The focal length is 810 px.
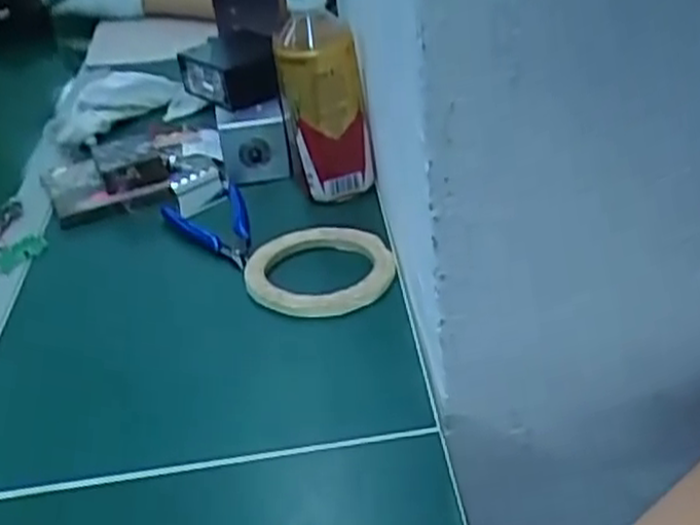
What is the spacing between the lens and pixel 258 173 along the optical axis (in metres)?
0.783

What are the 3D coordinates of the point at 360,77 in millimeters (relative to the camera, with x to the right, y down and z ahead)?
(9, -155, 684)

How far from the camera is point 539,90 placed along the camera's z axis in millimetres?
395

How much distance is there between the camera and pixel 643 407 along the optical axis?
51.8 centimetres

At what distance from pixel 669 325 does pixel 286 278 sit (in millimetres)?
276

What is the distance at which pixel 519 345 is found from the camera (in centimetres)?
48.1

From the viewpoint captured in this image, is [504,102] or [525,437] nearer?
[504,102]

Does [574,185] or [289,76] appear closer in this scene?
[574,185]

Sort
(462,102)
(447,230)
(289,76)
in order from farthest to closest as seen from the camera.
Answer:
(289,76), (447,230), (462,102)

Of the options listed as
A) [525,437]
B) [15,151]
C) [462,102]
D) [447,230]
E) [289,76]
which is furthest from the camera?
[15,151]

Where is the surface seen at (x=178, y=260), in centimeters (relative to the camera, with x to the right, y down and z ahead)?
(-14.6, -0.2, 69.9)

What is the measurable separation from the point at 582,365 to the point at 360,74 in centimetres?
31.6

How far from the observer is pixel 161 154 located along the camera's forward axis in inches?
31.88

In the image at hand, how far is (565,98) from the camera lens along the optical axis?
0.400 metres

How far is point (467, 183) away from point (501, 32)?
0.261 feet

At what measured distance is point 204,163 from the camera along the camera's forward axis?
79.9 cm

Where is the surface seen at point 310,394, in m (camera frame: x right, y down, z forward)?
(-0.028, 0.093, 0.573)

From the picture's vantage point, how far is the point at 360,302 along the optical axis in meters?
0.592

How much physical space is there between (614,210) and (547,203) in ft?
0.132

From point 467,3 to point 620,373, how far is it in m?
0.276

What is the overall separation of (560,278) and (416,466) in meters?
0.143

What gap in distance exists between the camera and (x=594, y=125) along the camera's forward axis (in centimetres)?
41.1
